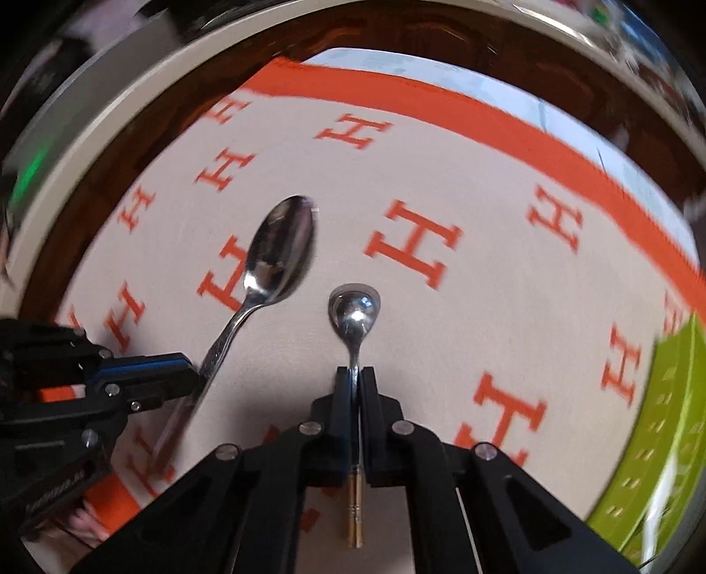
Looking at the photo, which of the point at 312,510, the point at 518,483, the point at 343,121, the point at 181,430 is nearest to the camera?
the point at 518,483

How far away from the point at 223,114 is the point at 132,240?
18.5cm

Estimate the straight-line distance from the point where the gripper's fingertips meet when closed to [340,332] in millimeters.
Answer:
27

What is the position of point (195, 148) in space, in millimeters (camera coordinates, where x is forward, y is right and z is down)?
(225, -175, -171)

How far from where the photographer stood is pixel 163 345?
0.507ft

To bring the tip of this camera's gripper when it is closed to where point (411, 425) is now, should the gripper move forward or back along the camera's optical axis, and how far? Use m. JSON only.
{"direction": "back", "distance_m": 0.049}

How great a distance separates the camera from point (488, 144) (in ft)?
0.609

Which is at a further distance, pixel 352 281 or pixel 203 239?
pixel 203 239

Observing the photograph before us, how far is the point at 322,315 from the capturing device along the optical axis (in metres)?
0.150

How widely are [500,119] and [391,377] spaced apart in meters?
0.266

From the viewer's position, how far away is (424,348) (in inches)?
5.49

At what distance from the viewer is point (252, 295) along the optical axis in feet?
0.476

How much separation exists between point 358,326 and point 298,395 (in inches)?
1.95

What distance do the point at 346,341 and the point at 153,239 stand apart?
7.74 inches

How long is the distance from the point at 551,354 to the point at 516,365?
2.7 cm

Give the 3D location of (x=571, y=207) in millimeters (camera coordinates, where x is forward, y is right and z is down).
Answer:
(160, 178, -79)

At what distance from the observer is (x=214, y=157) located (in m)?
0.212

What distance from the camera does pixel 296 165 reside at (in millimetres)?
192

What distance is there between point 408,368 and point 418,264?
0.060m

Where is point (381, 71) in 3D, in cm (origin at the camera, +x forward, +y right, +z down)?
(24.7, 3.3, -29.1)

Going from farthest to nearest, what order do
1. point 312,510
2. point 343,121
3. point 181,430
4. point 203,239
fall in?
point 343,121
point 203,239
point 181,430
point 312,510

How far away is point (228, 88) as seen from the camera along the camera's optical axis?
1.041ft

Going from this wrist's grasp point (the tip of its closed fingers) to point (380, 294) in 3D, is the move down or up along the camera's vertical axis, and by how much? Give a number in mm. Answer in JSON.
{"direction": "up", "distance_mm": 42}

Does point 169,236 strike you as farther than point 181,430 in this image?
Yes

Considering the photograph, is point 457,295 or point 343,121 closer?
point 457,295

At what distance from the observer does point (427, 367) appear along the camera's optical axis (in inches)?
5.36

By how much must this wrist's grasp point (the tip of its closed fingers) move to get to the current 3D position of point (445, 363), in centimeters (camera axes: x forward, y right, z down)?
(0.7, 4.7, -0.5)
